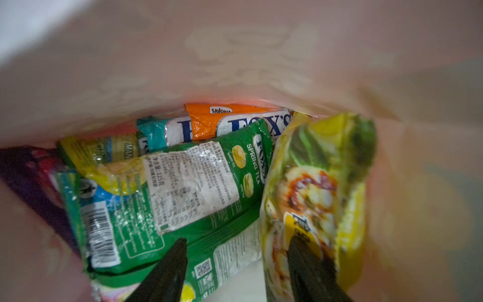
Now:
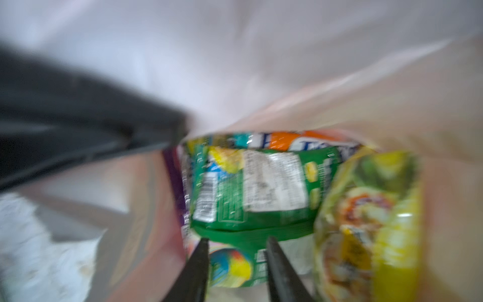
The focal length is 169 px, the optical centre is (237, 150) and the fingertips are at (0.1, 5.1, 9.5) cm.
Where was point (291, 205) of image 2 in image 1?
[223, 203]
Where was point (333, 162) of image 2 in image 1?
[263, 138]
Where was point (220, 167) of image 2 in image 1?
[110, 191]
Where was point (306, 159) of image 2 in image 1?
[232, 143]
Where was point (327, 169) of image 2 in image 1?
[258, 147]
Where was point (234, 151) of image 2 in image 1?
[128, 163]
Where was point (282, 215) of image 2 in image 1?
[213, 218]
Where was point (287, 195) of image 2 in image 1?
[216, 192]
